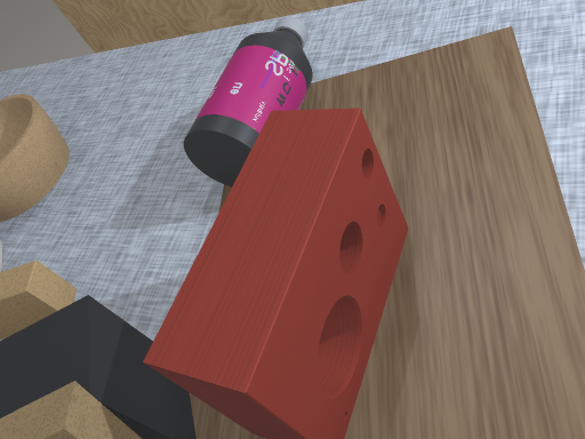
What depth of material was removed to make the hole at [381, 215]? 0.003 m
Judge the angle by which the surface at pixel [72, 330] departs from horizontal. 0°
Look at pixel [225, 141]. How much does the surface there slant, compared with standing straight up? 0°
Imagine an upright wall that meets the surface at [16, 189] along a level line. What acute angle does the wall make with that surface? 10°
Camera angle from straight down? 44°
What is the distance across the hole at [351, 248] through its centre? 0.027 m
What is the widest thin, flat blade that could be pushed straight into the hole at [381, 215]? 0.013 m
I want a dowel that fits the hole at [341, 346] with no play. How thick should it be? 0.051 m
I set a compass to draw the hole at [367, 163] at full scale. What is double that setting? 0.016 m
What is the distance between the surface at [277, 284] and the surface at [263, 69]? 0.229 m
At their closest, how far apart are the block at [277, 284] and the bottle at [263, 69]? 0.058 m
